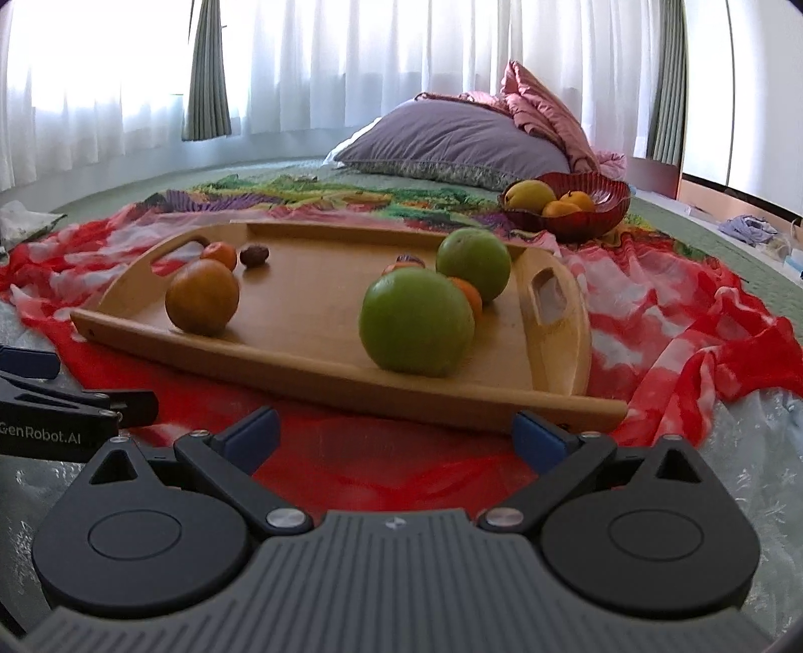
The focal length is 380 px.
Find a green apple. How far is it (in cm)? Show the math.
Position in the image: (416, 318)
Edges: (360, 312), (474, 329)
Size in pixels = sqrt((474 - 360)^2 + (329 - 312)^2) = 115 px
Real size ≈ 5.8 cm
Distance = focal length * real size / size in pixels = 380 * 5.8 / 115 = 19.2 cm
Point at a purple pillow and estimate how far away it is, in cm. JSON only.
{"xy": [447, 141], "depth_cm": 91.2}
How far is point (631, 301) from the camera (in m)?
0.295
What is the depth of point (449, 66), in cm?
136.9
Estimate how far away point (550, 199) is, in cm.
52.5
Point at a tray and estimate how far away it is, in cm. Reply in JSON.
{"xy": [291, 341], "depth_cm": 23.4}
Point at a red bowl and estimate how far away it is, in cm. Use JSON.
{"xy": [586, 230], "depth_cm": 46.8}
